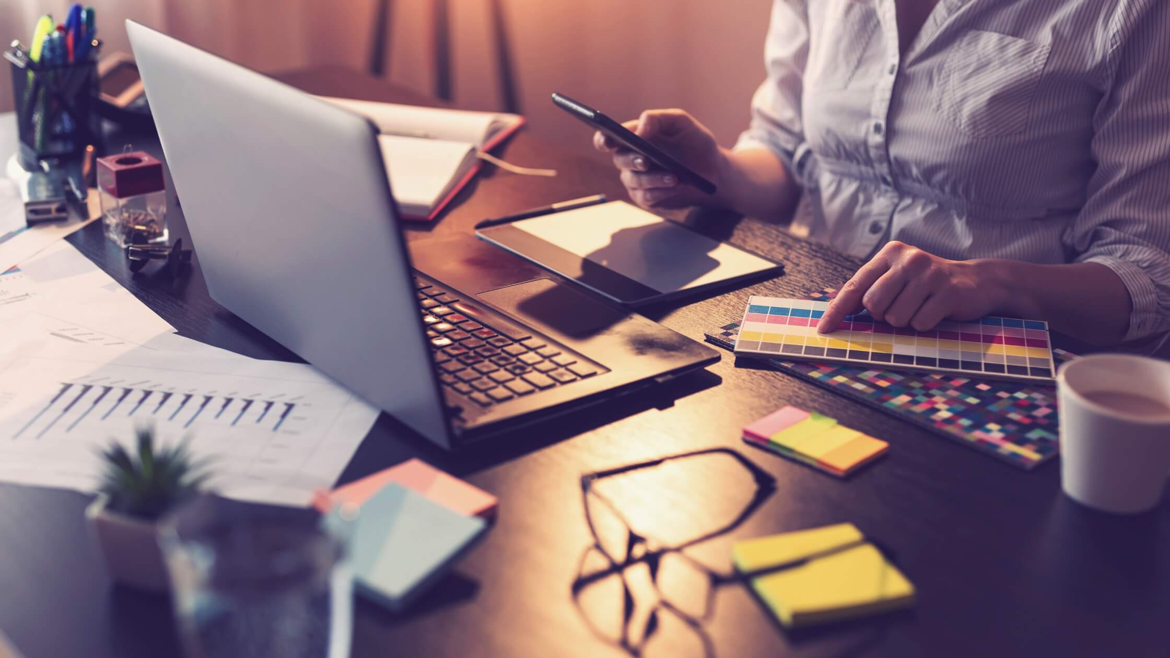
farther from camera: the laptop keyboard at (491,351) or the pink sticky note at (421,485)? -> The laptop keyboard is further.
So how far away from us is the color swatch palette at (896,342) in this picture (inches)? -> Approximately 41.6 inches.
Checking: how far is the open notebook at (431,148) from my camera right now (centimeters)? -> It's about 149.2 centimeters away.
